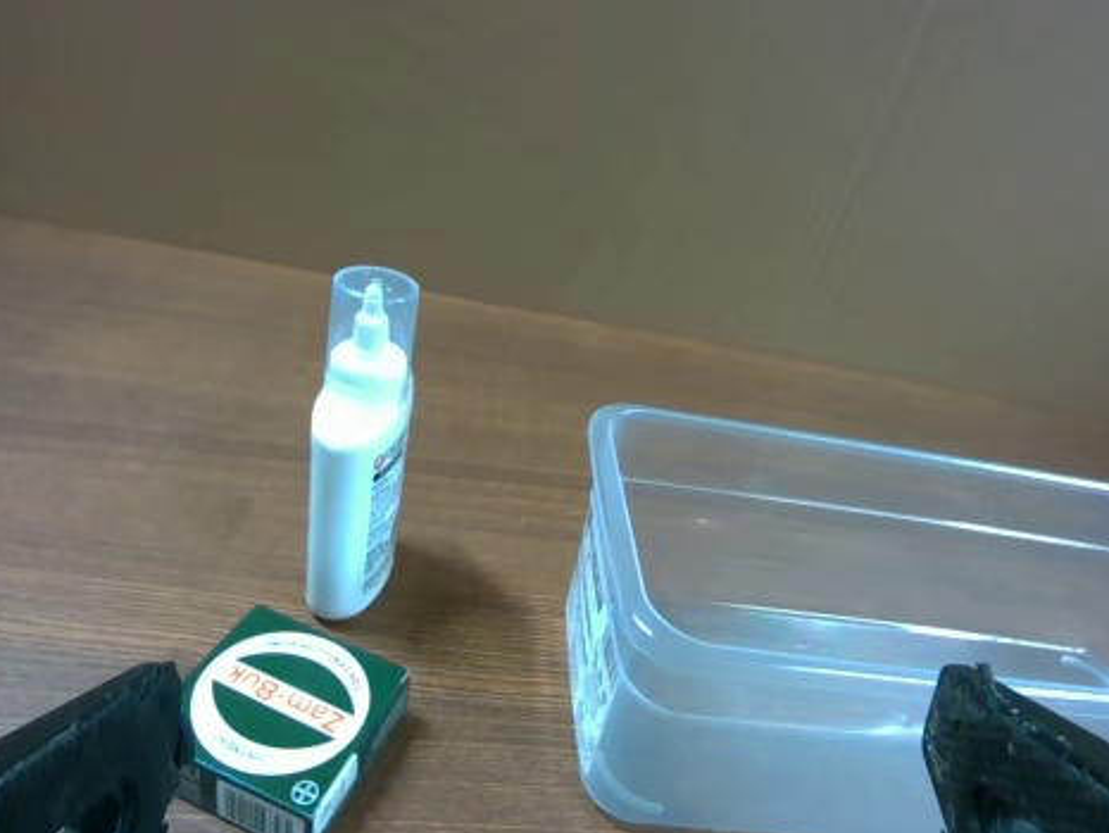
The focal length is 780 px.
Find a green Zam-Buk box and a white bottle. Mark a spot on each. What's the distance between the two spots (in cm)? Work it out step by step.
Green Zam-Buk box: pixel (291, 693), depth ≈ 25.2 cm
White bottle: pixel (360, 415), depth ≈ 26.6 cm
Difference in the image plane ≈ 9.4 cm
Depth difference = 26.6 − 25.2 = 1.4 cm
Distance = √(difference in the image plane² + depth difference²) = √(9.4² + 1.4²) = 9.5 cm
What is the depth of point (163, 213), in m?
0.567
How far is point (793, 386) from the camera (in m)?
0.600
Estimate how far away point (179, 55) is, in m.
0.511
